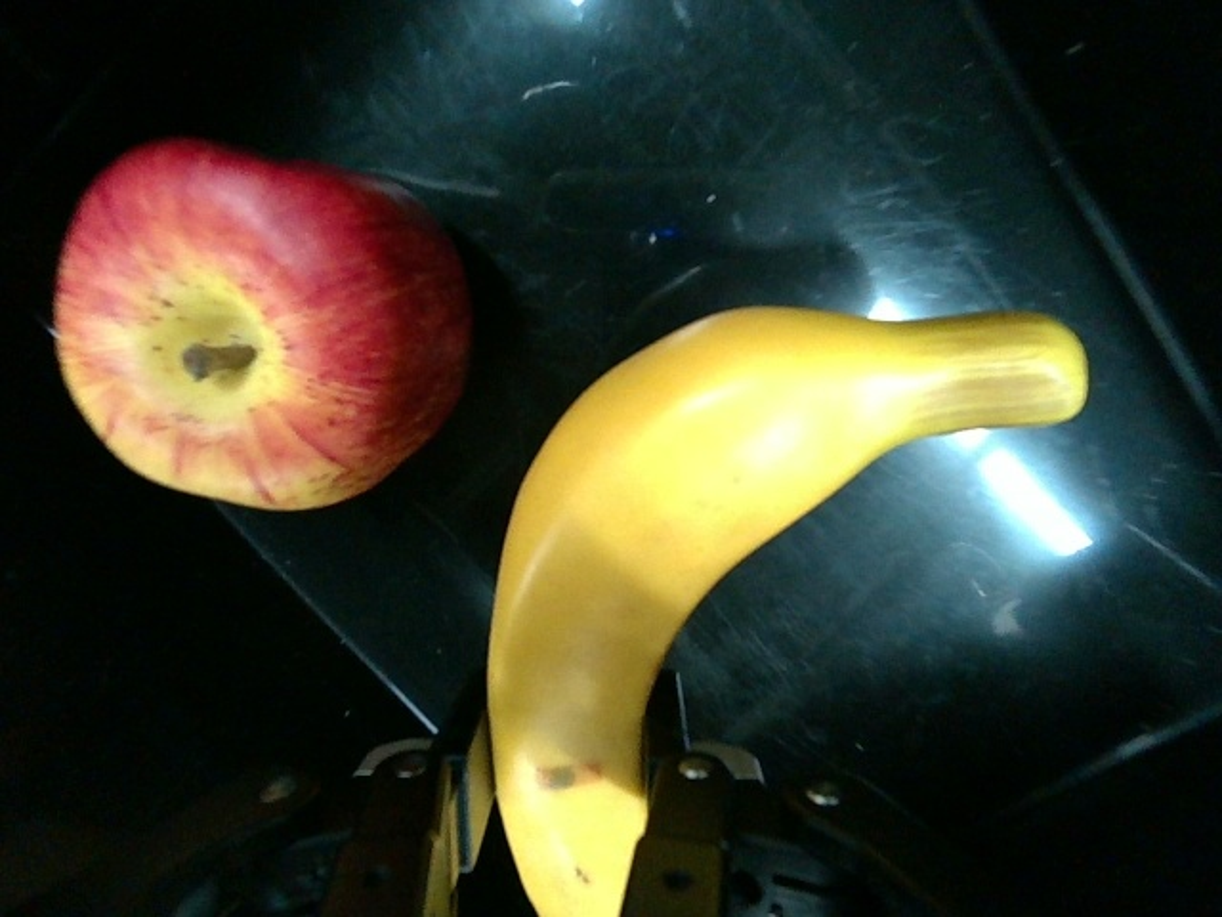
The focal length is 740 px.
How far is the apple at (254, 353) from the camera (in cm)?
12.6
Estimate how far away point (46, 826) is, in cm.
13.8
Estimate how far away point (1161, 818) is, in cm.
19.0
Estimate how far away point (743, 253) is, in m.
0.168
